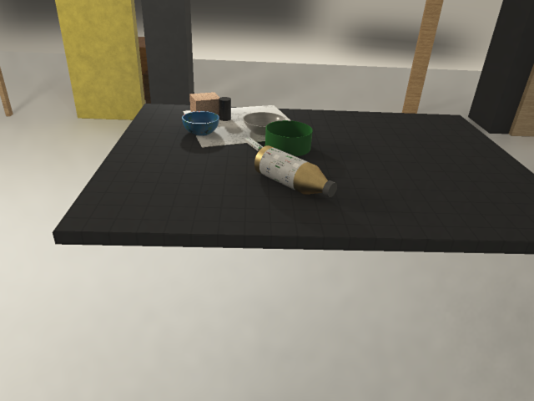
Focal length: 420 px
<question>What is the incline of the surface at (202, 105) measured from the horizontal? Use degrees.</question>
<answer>90</answer>
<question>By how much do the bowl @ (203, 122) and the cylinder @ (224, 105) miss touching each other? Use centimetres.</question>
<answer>5.6</answer>
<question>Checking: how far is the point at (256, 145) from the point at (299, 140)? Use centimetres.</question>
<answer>11.1</answer>
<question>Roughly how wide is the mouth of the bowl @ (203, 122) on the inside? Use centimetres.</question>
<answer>9.1</answer>
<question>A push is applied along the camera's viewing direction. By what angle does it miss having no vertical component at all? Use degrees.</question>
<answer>31</answer>
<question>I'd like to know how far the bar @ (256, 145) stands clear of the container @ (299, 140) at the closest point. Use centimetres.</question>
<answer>0.8</answer>
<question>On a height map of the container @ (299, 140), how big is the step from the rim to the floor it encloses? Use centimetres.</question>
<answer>4.5</answer>
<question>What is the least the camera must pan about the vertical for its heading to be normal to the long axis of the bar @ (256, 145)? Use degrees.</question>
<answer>60</answer>
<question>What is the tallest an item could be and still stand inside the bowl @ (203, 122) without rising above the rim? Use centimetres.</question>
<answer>3.8</answer>
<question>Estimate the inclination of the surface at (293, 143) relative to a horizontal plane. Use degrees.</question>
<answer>90</answer>
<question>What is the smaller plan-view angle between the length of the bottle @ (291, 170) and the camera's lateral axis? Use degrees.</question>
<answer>44</answer>
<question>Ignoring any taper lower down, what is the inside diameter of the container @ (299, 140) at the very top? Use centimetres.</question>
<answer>11.2</answer>
